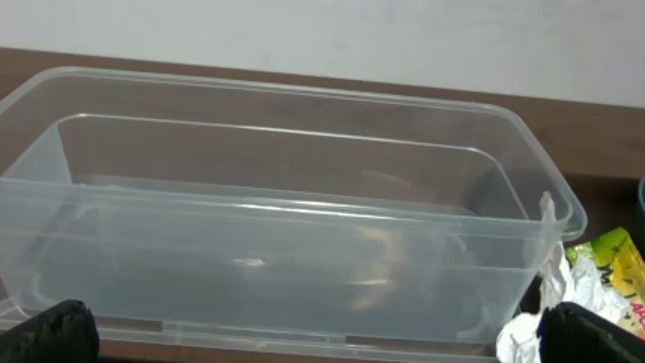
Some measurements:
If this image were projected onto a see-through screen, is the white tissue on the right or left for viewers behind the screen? left
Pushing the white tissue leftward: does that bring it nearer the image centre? yes
